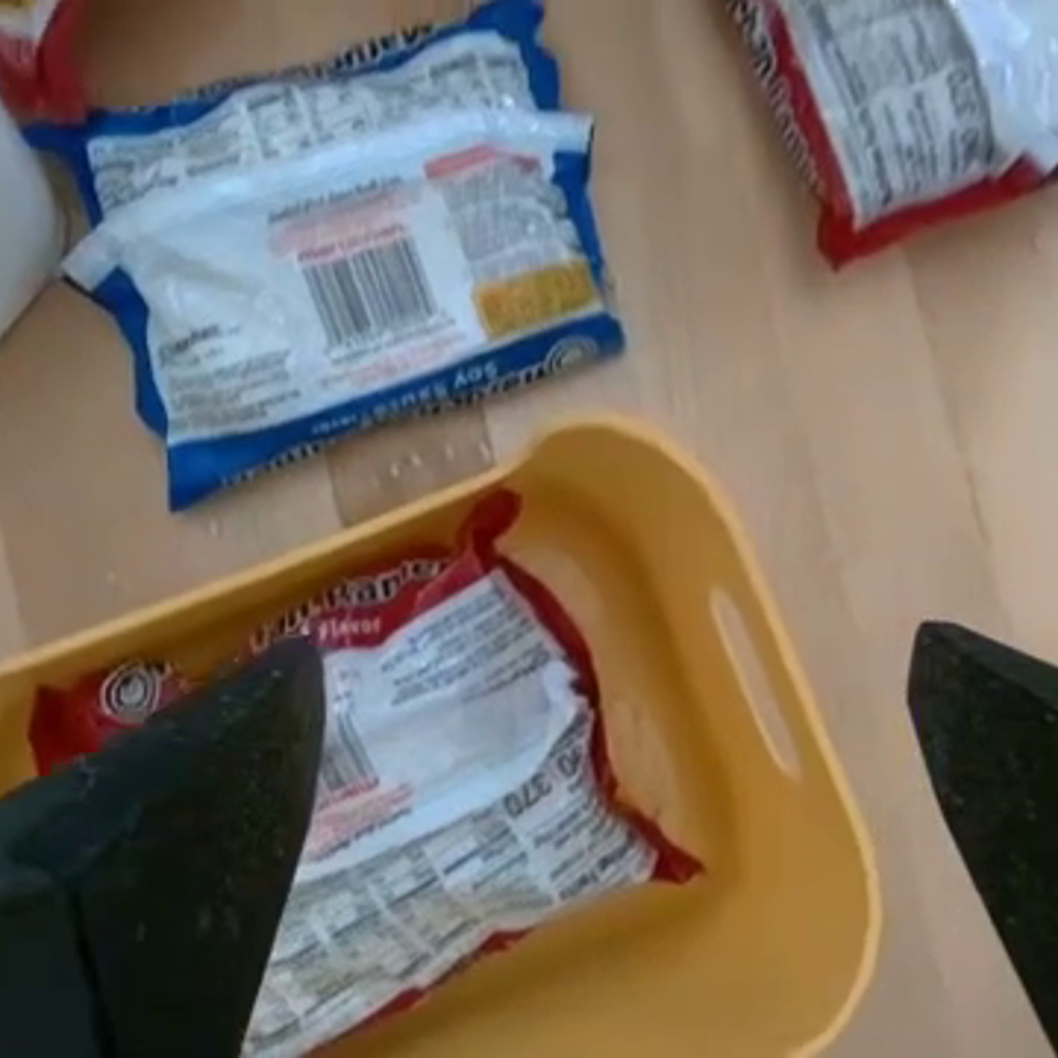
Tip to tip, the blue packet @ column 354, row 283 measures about 13.5 cm.
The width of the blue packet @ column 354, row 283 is 7.2 cm.
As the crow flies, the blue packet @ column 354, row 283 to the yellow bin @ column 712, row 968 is 19.5 cm.
